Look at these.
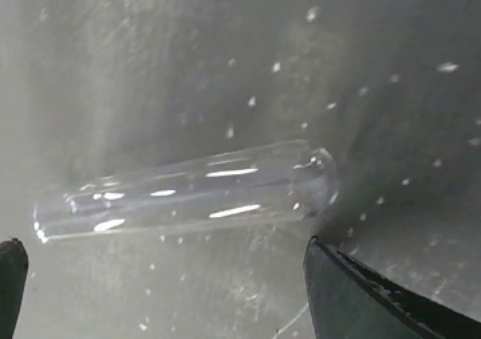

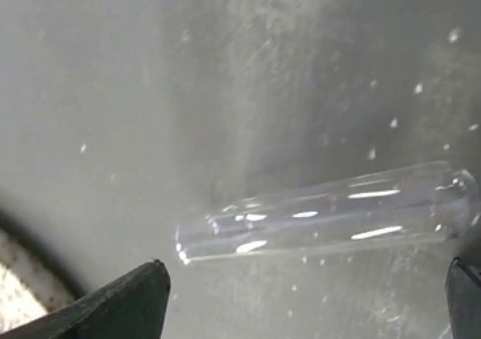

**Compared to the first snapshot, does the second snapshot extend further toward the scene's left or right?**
left

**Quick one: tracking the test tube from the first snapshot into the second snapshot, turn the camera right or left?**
right

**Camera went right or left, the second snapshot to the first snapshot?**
right

